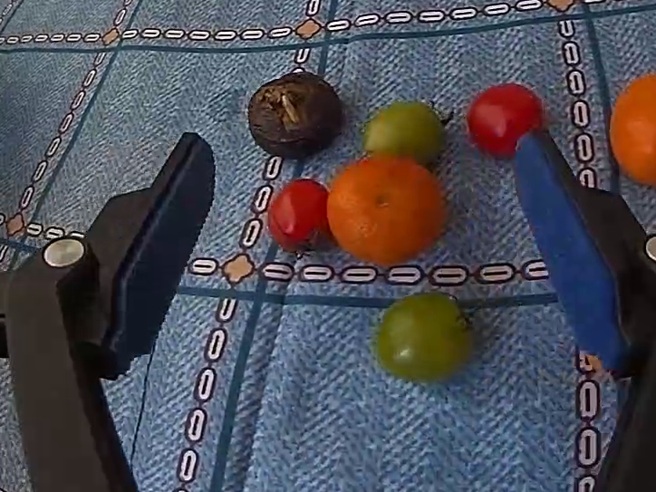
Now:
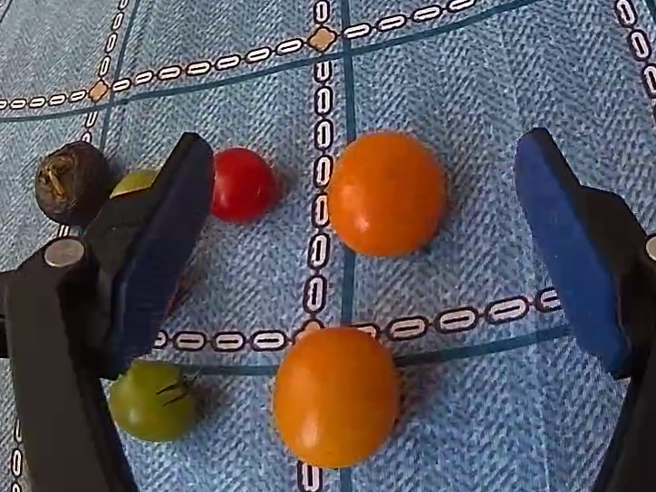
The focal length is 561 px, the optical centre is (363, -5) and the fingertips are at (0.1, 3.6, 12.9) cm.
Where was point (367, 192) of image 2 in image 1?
[645, 128]
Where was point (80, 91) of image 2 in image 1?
[283, 27]
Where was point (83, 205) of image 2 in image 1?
[319, 137]
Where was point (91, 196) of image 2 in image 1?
[328, 128]
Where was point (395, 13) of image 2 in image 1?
out of view
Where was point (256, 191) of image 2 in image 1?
[534, 123]
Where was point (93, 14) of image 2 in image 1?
out of view
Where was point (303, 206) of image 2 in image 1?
[565, 144]
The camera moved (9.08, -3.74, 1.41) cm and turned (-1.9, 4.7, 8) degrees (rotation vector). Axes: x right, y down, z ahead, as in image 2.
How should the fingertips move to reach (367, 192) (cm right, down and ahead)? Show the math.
Same point in image 1: (645, 128)
Lens distortion: too large to triangulate
Depth ≈ 16.2 cm
Right of the camera ≈ 0.1 cm
Down from the camera ≈ 5.9 cm
From the fingertips = (right, down, depth) - fingertips = (0.1, 5.9, 16.2) - (0.1, 3.6, 12.9) = (0.0, 2.3, 3.3) cm
Between the fingers? no
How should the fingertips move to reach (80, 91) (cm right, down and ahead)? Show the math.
Same point in image 1: (283, 27)
Lens distortion: too large to triangulate
Depth ≈ 27.5 cm
Right of the camera ≈ -15.5 cm
Down from the camera ≈ 5.2 cm
From the fingertips = (right, down, depth) - fingertips = (-15.5, 5.2, 27.5) - (0.1, 3.6, 12.9) = (-15.6, 1.6, 14.6) cm
Between the fingers? no
